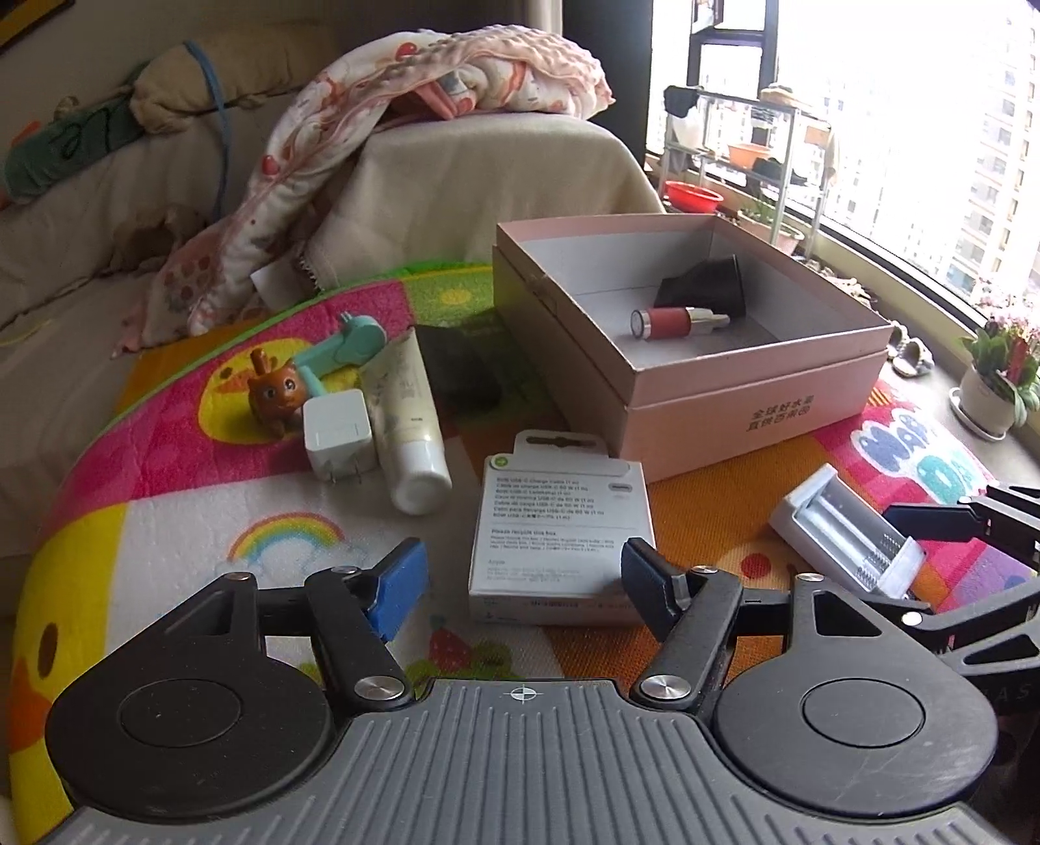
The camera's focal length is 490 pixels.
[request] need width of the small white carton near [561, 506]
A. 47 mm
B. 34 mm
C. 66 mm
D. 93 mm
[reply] C
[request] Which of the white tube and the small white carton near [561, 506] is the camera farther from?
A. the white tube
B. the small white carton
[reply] A
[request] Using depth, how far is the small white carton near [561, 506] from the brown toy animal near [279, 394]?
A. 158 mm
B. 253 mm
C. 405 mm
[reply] A
